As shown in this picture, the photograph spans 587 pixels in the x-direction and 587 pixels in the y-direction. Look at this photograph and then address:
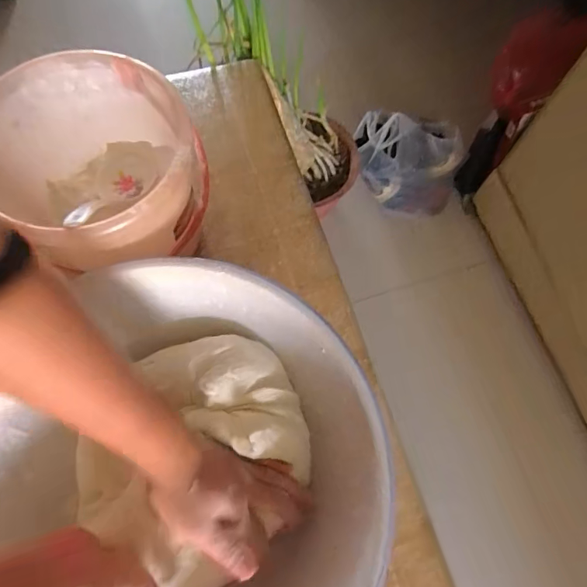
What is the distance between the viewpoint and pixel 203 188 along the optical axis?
495 mm

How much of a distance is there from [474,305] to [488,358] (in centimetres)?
13.8

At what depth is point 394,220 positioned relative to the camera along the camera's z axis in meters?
1.128

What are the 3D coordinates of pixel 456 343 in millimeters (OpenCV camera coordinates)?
(417, 128, 1103)

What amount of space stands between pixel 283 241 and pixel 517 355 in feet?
2.654

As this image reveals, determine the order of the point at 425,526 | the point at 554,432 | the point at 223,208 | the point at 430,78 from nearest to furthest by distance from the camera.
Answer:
1. the point at 425,526
2. the point at 223,208
3. the point at 554,432
4. the point at 430,78

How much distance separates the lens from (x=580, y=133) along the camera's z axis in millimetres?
899

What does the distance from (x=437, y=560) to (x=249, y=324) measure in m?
0.322

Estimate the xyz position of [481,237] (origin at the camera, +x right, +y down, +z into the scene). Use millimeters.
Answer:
(504, -151, 1163)

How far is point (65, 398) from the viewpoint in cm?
30.5

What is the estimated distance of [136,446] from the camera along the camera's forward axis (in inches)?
13.12

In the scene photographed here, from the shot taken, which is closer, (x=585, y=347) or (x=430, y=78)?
(x=585, y=347)

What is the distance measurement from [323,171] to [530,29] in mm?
479

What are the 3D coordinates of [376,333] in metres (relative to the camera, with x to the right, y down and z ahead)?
(0.216, 0.104, 1.121)

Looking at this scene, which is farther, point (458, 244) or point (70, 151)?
point (458, 244)

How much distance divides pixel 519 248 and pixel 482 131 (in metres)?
0.328

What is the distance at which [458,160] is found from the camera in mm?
1045

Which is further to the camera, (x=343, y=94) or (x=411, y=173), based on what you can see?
(x=343, y=94)

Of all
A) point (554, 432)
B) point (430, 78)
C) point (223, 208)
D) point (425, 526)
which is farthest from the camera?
point (430, 78)

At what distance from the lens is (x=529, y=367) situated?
1093 mm

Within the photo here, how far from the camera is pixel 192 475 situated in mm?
345

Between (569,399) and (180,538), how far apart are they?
3.509ft

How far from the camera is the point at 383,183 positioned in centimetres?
107.5
